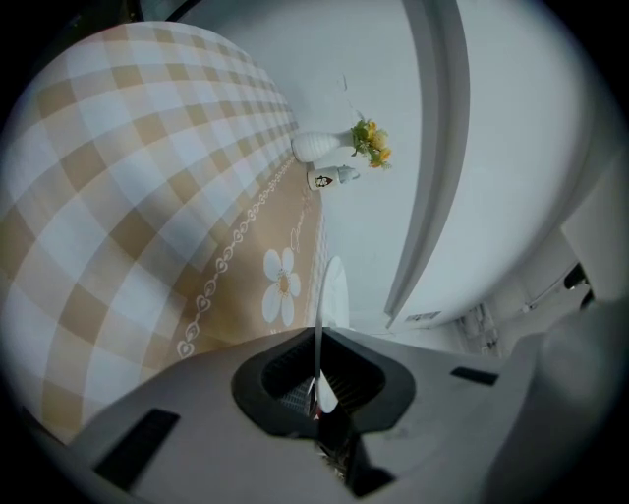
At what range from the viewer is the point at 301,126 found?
0.537 meters

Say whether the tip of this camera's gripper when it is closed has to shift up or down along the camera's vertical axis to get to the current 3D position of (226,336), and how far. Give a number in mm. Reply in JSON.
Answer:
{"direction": "down", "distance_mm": 54}

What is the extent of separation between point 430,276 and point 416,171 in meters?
0.853

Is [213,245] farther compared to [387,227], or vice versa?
[387,227]

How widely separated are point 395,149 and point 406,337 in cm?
303.3

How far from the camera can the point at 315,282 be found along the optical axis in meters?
0.554

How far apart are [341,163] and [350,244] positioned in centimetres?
55.0

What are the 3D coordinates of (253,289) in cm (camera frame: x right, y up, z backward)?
(-9.8, -5.8, -22.0)

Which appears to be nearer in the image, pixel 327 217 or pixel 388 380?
pixel 388 380

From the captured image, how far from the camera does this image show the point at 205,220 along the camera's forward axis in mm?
154

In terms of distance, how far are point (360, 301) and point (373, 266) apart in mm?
737

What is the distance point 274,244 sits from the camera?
11.52 inches

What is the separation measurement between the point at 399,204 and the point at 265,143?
0.779 metres

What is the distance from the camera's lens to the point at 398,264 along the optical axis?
1161mm

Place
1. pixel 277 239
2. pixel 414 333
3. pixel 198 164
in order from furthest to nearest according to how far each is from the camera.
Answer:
pixel 414 333
pixel 277 239
pixel 198 164

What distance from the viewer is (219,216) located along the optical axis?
6.86 inches

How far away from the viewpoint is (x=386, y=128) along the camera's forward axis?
0.506 metres

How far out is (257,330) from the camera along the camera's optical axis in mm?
215

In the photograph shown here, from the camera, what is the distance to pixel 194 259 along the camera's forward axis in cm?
13.7

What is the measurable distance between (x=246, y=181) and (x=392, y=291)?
1.705 meters

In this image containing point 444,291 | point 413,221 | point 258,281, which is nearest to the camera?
point 258,281

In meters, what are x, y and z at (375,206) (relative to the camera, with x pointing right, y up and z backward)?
(0.351, 0.271, -0.804)

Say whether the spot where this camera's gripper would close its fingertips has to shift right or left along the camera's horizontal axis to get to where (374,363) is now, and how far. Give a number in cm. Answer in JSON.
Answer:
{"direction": "right", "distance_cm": 1.9}

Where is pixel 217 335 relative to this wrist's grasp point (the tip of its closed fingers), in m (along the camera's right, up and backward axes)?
(-0.126, -0.046, -0.038)

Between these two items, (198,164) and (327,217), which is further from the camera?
(327,217)

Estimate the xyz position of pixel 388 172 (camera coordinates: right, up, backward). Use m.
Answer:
(0.373, 0.408, -0.657)

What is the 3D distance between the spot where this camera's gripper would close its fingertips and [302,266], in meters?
0.325
